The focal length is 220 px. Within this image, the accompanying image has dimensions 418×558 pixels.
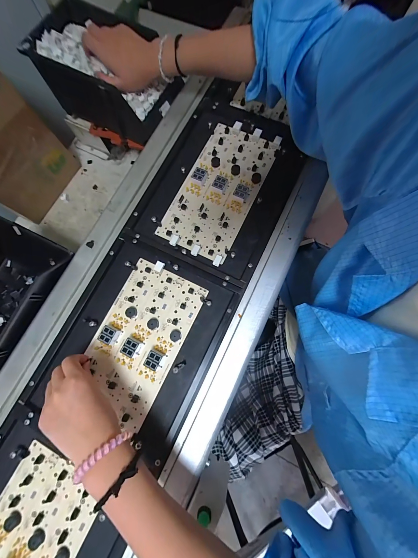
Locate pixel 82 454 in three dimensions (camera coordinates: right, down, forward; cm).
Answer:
(-13.5, 18.8, 23.8)

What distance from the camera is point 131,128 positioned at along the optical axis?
0.452m

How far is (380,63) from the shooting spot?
223 mm

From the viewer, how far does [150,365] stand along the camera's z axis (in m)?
0.326

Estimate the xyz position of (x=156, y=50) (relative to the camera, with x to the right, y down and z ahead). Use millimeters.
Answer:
(-91, -399, 388)

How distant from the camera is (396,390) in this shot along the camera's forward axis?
192 millimetres

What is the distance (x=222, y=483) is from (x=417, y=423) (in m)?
0.273

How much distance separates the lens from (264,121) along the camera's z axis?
428 millimetres

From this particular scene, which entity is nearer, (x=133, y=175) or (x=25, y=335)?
(x=25, y=335)

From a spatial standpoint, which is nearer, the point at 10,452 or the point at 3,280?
the point at 10,452

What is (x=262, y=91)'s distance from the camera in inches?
13.69

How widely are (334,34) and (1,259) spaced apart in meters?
0.639

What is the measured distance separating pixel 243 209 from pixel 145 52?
33.3cm

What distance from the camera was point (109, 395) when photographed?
1.101 ft

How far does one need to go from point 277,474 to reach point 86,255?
3.808 ft

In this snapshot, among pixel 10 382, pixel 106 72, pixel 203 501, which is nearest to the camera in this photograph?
pixel 203 501

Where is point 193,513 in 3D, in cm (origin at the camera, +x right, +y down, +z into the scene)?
(-1.9, 29.9, 28.4)

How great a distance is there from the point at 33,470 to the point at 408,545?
17.02 inches

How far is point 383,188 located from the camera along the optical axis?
262 mm

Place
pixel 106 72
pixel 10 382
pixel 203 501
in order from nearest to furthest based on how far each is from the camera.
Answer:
pixel 203 501, pixel 10 382, pixel 106 72

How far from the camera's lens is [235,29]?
33.0 cm

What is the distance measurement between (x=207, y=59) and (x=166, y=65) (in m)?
0.088

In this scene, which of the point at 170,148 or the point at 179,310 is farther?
the point at 170,148
